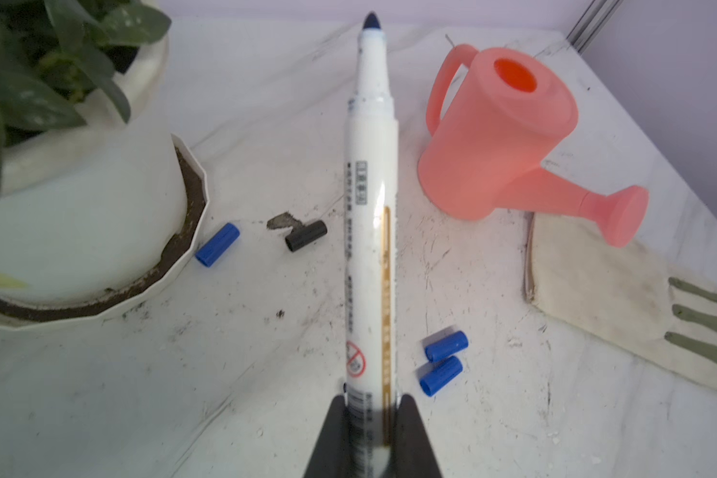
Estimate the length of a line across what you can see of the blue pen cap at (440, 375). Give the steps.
True size ≈ 3.6 cm
Edges: (422, 390), (459, 360)
Apparent size = √((459 − 422)² + (390 − 360)²) = 48 px
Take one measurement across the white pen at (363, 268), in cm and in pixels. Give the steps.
True size ≈ 1.2 cm
Edges: (345, 268), (395, 268)
Apparent size = 395 − 345 = 50 px
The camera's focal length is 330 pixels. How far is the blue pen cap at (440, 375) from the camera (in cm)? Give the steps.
Depth = focal length × true size / apparent size = 330 × 3.6 / 48 = 24.8 cm
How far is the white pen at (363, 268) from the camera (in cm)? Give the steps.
Depth = focal length × true size / apparent size = 330 × 1.2 / 50 = 7.9 cm
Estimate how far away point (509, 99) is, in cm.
24.9
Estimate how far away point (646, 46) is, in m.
0.55
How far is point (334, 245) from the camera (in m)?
0.28
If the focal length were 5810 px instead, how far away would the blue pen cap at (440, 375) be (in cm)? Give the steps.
Depth = focal length × true size / apparent size = 5810 × 3.6 / 48 = 435.8 cm
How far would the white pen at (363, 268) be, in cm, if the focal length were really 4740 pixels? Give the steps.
Depth = focal length × true size / apparent size = 4740 × 1.2 / 50 = 113.8 cm
